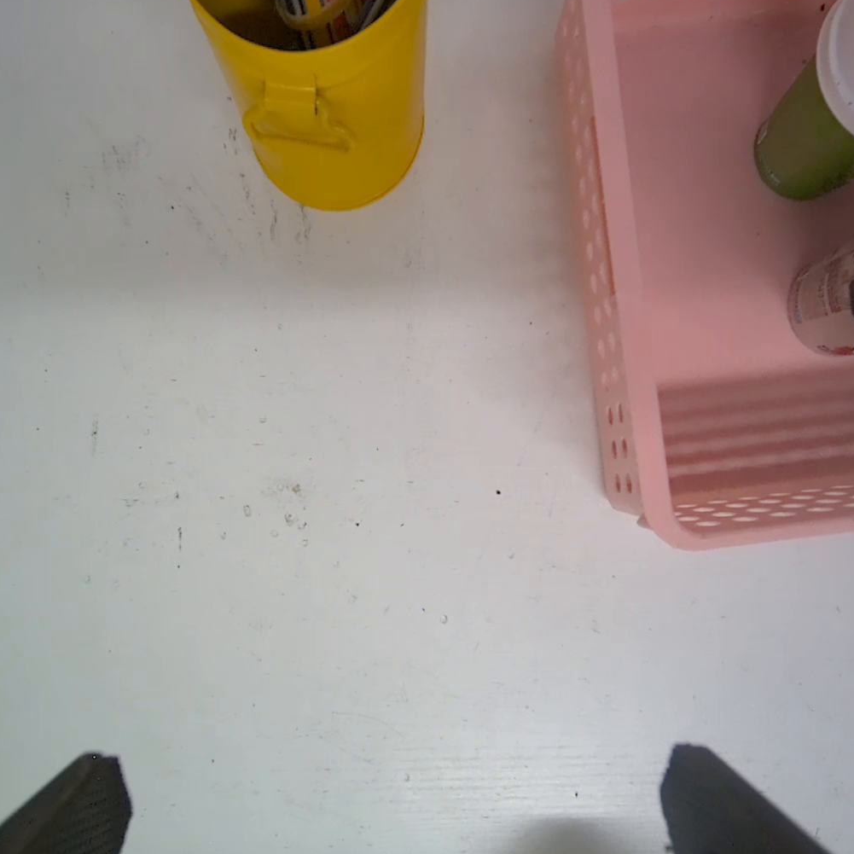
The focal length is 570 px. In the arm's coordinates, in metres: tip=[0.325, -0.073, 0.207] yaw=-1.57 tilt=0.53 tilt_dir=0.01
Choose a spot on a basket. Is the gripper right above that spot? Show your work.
Basket: pixel (761, 439)
Where the gripper would land: (399, 582)
Gap right in the image ≈ 0.184 m
Gap up in the image ≈ 0.067 m
Image right, in the arm's axes = (cos(yaw), sin(yaw)) = (cos(-1.57), sin(-1.57)) = (0.001, -1.000)
Image up, in the arm's axes = (-sin(yaw), cos(yaw)) = (1.000, 0.001)
Move = gap right · image right + gap up · image up = 0.184 · (0.001, -1.000) + 0.067 · (1.000, 0.001) = (0.067, -0.184) m
New position = tip + move = (0.325, -0.073) + (0.067, -0.184) = (0.392, -0.257) m
Length of the move = √(0.067² + (-0.184)²) = 0.196 m
Lined up (within 0.02 m)? 0.196 ≥ 0.02, so no
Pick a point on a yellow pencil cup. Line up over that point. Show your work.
Yellow pencil cup: pixel (329, 105)
Where the gripper would land: (399, 582)
Gap right in the image ≈ -0.024 m
Gap up in the image ≈ 0.175 m
Image right, in the arm's axes = (cos(yaw), sin(yaw)) = (cos(-1.57), sin(-1.57)) = (0.001, -1.000)
Image up, in the arm's axes = (-sin(yaw), cos(yaw)) = (1.000, 0.001)
Move = gap right · image right + gap up · image up = -0.024 · (0.001, -1.000) + 0.175 · (1.000, 0.001) = (0.175, 0.024) m
New position = tip + move = (0.325, -0.073) + (0.175, 0.024) = (0.500, -0.049) m
Length of the move = √(0.175² + 0.024²) = 0.177 m
Lined up already (within 0.02 m)? 0.177 ≥ 0.02, so no
